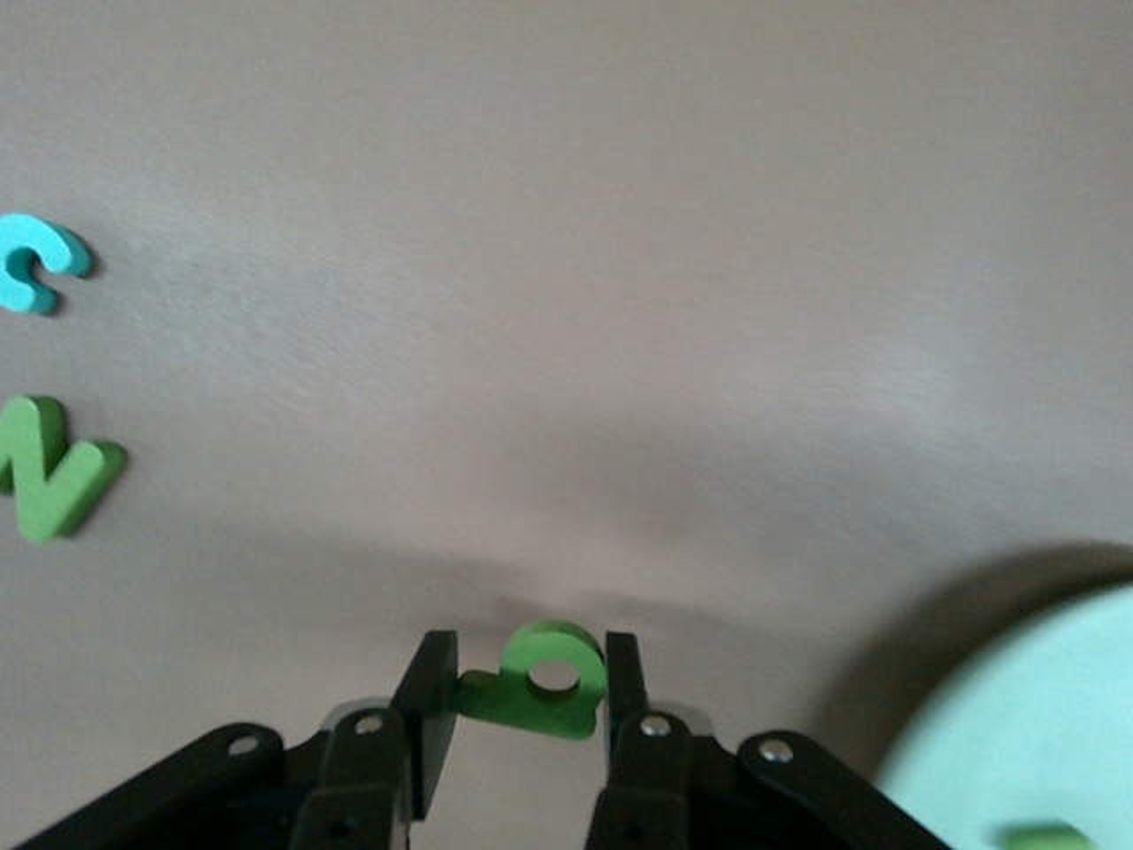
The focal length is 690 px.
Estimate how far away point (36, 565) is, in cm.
19.1
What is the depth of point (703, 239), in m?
0.19
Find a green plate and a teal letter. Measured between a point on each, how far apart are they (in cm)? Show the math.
Green plate: pixel (1043, 726), depth ≈ 20.5 cm
Teal letter: pixel (18, 234), depth ≈ 17.7 cm
Difference in the image plane ≈ 31.9 cm
Depth difference = 20.5 − 17.7 = 2.8 cm
Total distance = √(difference in the image plane² + depth difference²) = √(31.9² + 2.8²) = 32.0 cm
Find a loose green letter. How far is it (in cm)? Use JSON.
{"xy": [53, 466], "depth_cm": 18.4}
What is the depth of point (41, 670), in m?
0.19
